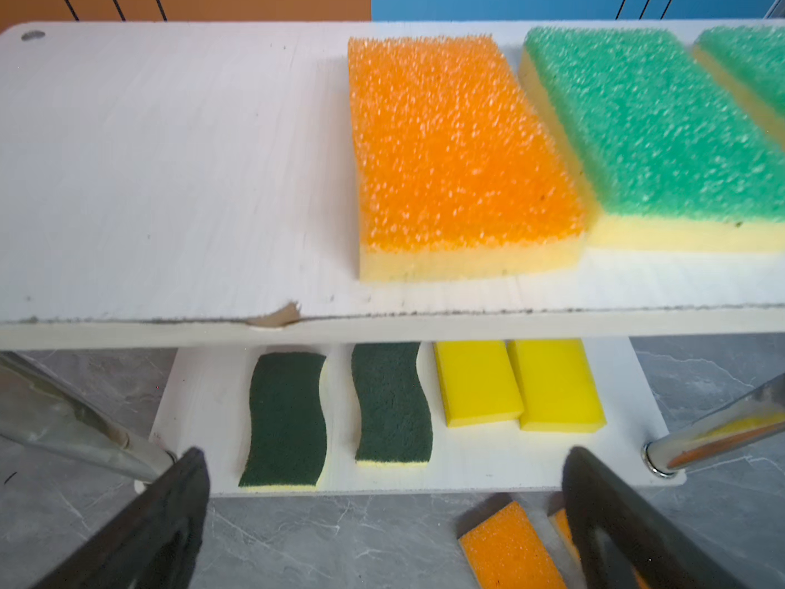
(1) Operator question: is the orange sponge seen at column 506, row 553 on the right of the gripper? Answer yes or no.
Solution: yes
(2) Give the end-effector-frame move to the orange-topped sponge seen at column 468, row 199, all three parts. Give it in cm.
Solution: right: 2.6; up: 5.2; forward: 4.4
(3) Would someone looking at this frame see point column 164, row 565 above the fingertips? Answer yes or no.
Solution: no
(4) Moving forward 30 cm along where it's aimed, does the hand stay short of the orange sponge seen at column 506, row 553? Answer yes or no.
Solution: no
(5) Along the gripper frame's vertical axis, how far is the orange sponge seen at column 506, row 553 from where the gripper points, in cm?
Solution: down: 29.5
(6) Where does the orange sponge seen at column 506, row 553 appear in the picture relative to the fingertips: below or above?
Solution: below
